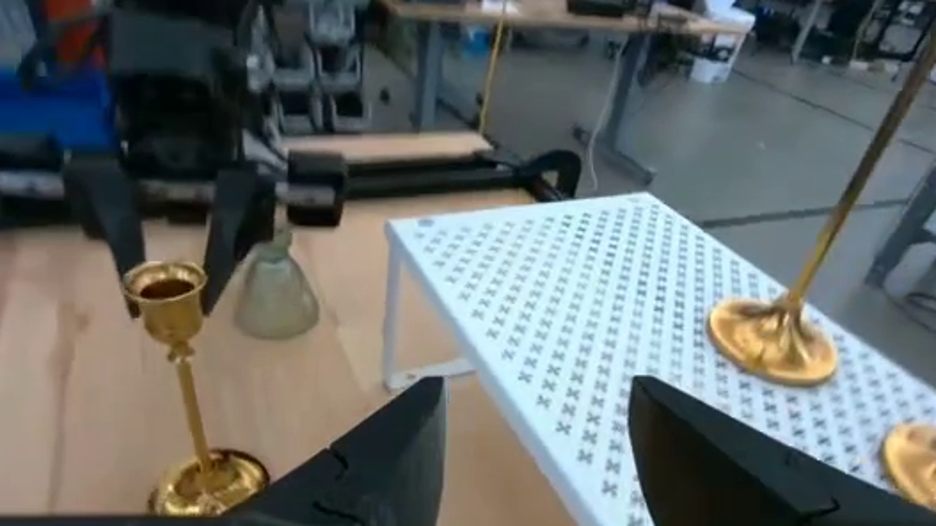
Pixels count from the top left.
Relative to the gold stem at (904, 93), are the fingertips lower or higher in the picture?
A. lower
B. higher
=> A
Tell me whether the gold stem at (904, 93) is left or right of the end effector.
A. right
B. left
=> A
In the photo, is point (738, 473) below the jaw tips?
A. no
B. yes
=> B
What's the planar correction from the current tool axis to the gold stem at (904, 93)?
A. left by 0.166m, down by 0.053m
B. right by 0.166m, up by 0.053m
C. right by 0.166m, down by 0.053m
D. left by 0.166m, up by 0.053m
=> B
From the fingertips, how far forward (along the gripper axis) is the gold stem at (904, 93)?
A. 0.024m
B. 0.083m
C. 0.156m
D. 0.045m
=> C
